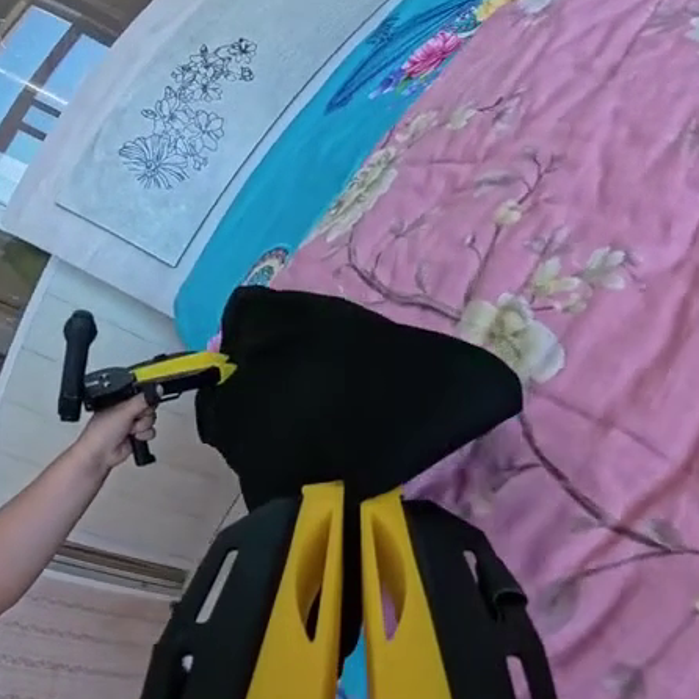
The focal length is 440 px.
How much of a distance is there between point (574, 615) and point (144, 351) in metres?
1.445

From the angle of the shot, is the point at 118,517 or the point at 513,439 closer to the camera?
the point at 513,439

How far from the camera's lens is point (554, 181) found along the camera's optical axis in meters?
0.376

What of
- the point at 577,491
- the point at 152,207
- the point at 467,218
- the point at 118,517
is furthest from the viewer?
the point at 118,517

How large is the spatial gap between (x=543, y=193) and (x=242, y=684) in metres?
0.424

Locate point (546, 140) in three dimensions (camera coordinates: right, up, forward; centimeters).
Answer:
(19.4, 22.4, 41.1)

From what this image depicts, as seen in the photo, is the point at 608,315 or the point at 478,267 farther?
the point at 478,267

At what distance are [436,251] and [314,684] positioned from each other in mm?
427

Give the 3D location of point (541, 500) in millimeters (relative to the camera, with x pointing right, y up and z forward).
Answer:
(118, -86, 238)

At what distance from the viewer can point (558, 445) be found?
9.91 inches

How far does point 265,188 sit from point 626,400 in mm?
1043

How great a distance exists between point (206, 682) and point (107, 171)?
1.285 metres

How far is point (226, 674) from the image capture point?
0.182ft

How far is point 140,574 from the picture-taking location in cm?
158.3

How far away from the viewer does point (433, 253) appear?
1.459 feet

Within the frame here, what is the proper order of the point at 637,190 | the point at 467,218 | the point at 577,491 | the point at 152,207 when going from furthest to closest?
the point at 152,207, the point at 467,218, the point at 637,190, the point at 577,491

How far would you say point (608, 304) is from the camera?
0.277 meters

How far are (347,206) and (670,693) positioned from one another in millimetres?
688

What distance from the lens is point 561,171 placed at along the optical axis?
14.76 inches

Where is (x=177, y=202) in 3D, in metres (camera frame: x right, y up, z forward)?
(-0.460, 0.423, 1.159)

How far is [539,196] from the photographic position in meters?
0.377

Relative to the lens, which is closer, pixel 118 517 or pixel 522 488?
pixel 522 488

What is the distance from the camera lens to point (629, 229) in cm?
29.7
